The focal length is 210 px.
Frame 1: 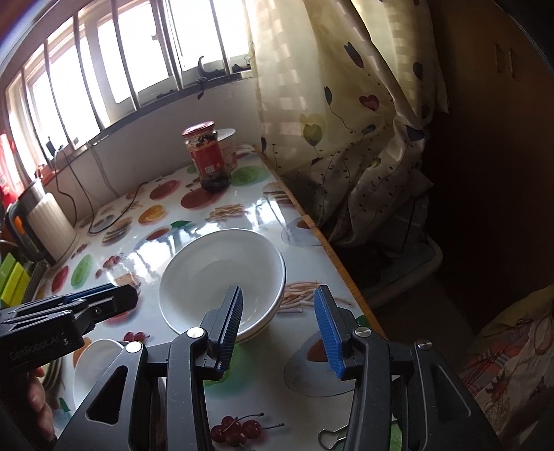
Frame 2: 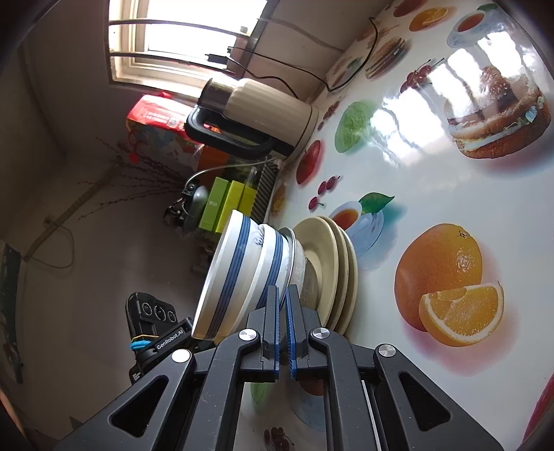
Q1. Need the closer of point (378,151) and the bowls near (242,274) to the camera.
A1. bowls near (242,274)

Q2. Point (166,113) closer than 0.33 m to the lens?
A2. Nope.

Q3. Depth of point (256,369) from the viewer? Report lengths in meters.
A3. 0.063

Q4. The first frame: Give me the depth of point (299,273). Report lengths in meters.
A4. 0.237

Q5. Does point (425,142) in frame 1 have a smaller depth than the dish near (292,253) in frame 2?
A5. Nope.

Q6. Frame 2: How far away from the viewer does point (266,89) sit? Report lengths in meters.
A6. 0.355

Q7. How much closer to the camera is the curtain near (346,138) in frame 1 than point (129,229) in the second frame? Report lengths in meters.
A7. 0.562

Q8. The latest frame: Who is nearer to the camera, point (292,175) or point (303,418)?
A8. point (303,418)

